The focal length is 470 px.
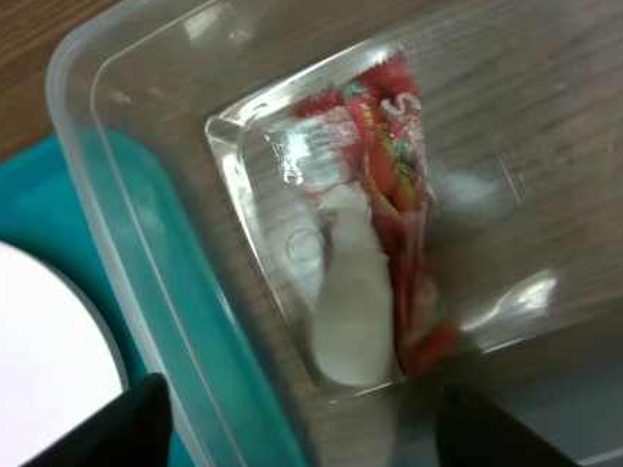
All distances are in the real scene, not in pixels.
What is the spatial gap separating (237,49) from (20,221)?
0.158 meters

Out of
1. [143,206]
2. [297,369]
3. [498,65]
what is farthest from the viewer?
[297,369]

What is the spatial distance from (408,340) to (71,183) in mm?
192

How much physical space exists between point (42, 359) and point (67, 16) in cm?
18.4

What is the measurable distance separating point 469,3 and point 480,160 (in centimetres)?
7.1

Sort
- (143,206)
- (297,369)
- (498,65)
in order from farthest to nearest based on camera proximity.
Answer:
(297,369)
(498,65)
(143,206)

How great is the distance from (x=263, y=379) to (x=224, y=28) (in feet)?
0.530

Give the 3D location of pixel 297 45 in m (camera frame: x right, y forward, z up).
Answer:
(-0.006, 0.214, 0.086)

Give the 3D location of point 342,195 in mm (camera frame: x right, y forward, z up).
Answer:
(15, 223, 18)

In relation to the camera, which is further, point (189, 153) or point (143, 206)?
point (189, 153)

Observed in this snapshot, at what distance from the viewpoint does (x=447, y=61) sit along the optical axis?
0.705 ft

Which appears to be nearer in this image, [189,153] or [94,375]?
[189,153]

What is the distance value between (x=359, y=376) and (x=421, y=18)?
170 millimetres

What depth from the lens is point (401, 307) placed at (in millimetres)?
222

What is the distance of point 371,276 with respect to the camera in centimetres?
21.6

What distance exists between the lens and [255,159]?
23.0 centimetres

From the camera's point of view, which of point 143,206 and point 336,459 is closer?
point 143,206

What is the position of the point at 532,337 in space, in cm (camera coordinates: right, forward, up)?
(10.3, 22.0, -4.9)

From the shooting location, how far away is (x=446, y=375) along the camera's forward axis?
22.7 cm

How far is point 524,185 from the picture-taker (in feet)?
0.706

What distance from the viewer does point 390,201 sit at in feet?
0.727

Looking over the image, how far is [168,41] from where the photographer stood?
15.7 centimetres

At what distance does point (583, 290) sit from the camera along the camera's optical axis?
0.215 meters
